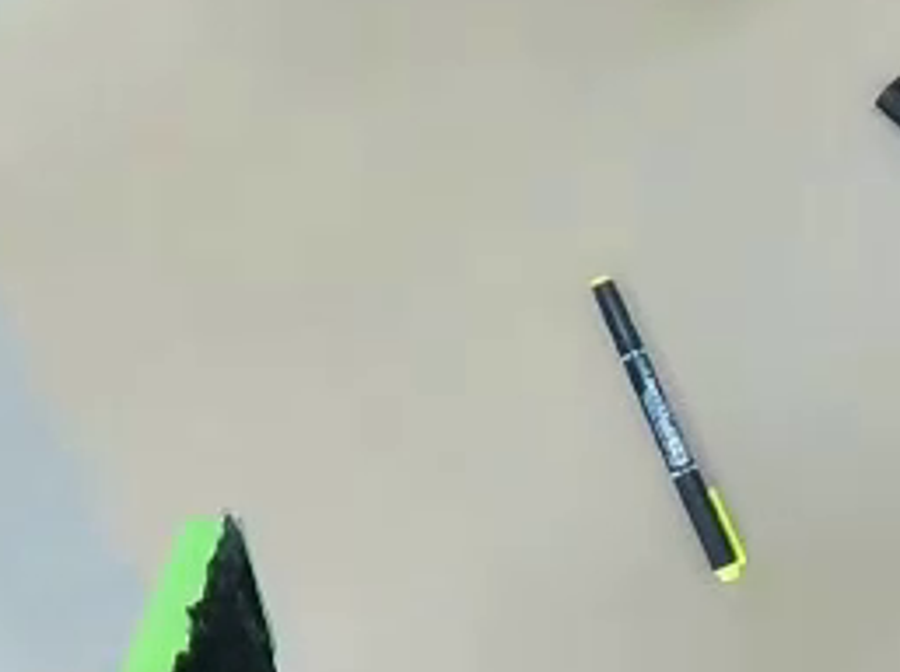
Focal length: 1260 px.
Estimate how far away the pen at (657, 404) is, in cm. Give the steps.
Real size ~ 13.5 cm
Edge pixels: (602, 283), (737, 579)
Size in the image = sqrt((737 - 602)**2 + (579 - 283)**2) = 325 px
Distance from the camera = focal length * real size / size in the image = 1260 * 13.5 / 325 = 52.3 cm
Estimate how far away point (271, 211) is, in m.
0.575
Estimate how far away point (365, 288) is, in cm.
55.7
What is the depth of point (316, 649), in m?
0.545
